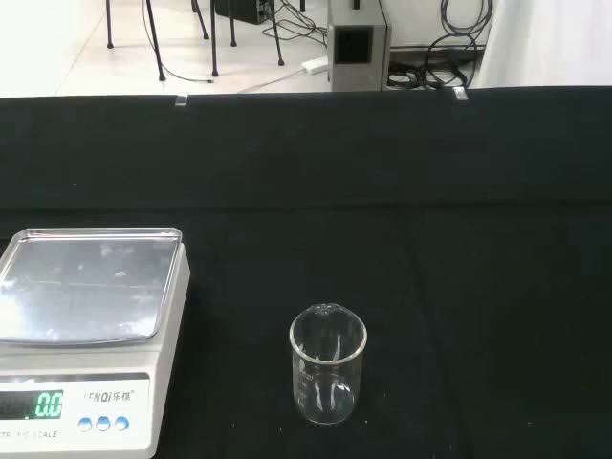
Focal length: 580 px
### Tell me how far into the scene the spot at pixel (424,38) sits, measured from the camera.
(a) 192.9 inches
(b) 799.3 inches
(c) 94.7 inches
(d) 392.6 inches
c

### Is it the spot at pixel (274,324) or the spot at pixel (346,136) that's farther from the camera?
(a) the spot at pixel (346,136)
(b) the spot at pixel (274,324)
a

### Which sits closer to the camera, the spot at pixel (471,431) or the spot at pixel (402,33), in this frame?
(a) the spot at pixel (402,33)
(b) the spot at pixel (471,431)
b

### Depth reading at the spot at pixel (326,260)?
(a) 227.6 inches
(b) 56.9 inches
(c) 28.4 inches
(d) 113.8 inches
c

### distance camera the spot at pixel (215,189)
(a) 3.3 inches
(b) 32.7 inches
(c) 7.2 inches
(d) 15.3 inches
b

